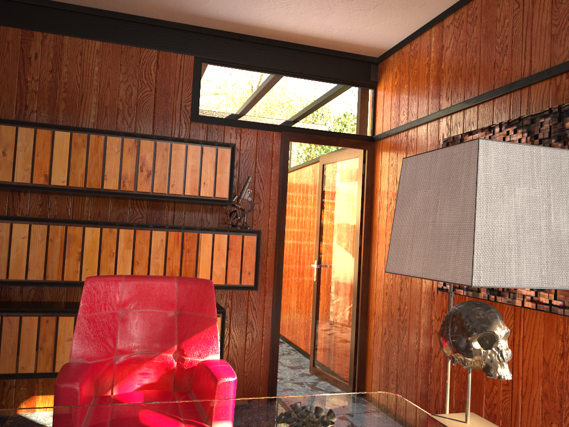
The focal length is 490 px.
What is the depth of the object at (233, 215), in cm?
324.7
